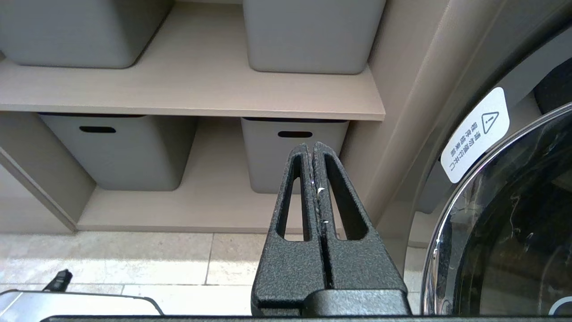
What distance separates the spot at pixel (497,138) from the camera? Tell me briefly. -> The distance between the lens and the spot at pixel (497,138) is 9.2 in.
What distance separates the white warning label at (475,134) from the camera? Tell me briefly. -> The distance between the lens and the white warning label at (475,134) is 10.2 in.
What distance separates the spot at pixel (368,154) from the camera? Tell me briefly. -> The distance between the lens and the spot at pixel (368,154) is 23.0 in.
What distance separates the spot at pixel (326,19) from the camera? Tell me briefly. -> The distance between the lens and the spot at pixel (326,19) is 18.7 in.
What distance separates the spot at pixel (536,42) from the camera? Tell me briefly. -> The distance between the lens and the spot at pixel (536,42) is 8.4 in.
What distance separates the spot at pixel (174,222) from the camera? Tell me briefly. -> The distance between the lens and the spot at pixel (174,222) is 31.1 in.
